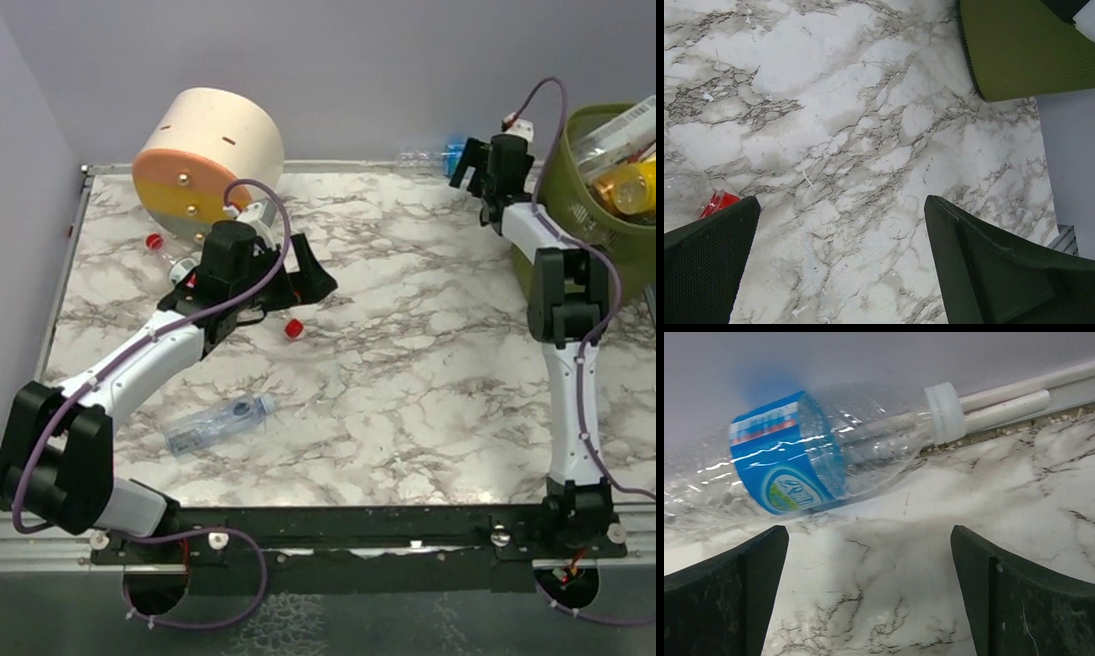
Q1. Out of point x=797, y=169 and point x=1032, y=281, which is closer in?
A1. Point x=1032, y=281.

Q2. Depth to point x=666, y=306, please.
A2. 2.8 in.

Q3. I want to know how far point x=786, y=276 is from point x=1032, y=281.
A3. 10.5 in.

